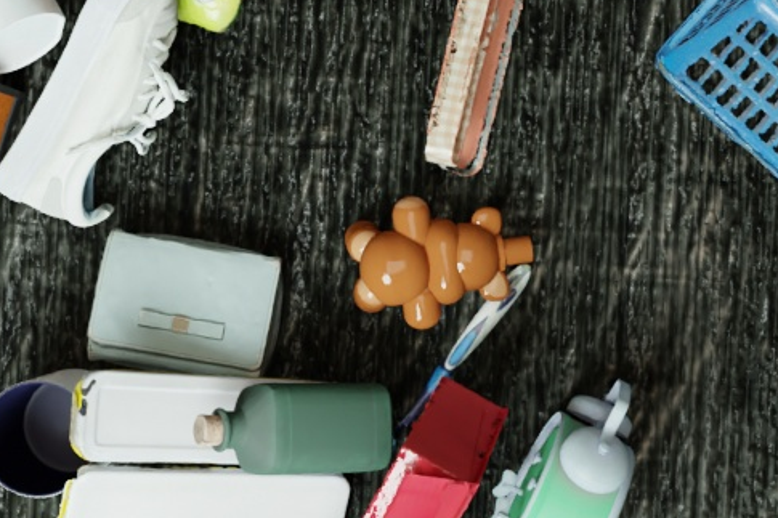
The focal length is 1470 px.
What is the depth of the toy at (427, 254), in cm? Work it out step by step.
Edge pixels: (345, 250), (534, 250)
Real size ≈ 13.4 cm
Apparent size = 534 - 345 = 189 px
Depth = focal length × real size / apparent size = 1470 × 13.4 / 189 = 104.2 cm
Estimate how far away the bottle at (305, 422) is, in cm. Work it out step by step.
Edge pixels: (193, 427), (393, 427)
Real size ≈ 13.4 cm
Apparent size = 393 - 193 = 200 px
Depth = focal length × real size / apparent size = 1470 × 13.4 / 200 = 98.5 cm
